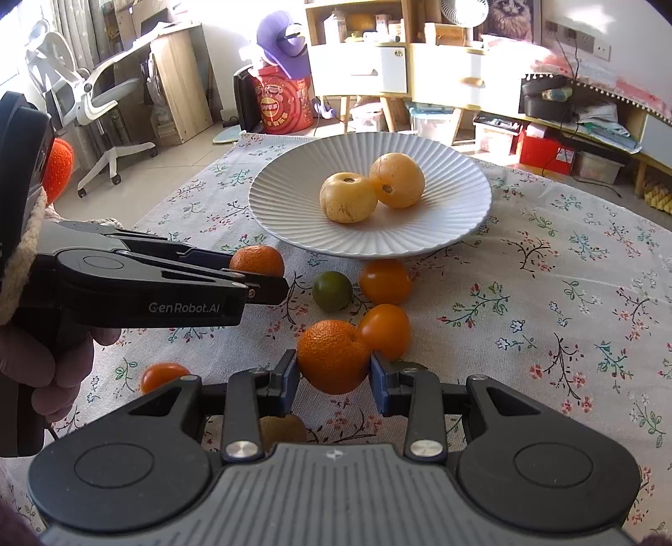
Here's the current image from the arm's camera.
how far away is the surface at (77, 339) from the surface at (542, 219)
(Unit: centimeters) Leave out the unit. 36.3
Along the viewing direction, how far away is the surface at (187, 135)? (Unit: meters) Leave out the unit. 1.529
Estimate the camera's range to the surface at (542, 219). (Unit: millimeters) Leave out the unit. 255
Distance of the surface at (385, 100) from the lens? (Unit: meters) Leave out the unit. 1.028
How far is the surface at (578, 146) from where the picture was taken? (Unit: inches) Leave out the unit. 31.0
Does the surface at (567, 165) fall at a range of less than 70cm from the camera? no
